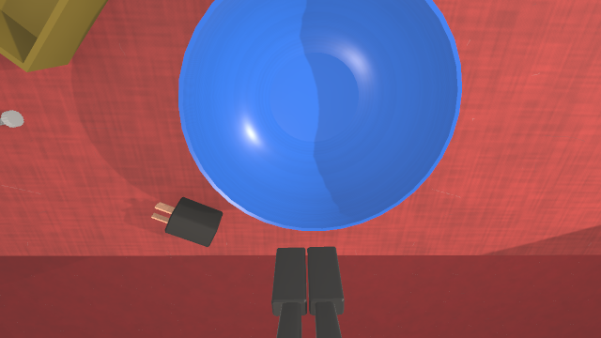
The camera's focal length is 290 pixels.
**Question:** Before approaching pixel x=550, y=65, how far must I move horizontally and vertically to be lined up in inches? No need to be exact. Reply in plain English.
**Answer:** 9 inches to the right and 2 inches up in the gripper frame.

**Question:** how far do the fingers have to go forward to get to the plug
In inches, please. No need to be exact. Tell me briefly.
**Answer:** 6 inches along the approach axis.

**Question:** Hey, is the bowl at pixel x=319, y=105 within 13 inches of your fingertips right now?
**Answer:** Yep

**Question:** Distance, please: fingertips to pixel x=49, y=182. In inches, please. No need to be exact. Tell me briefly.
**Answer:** 12 inches in a straight line.

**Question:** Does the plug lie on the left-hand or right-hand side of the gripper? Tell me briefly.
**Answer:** Hmm, left.

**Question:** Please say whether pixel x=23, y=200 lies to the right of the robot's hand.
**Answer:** Nope

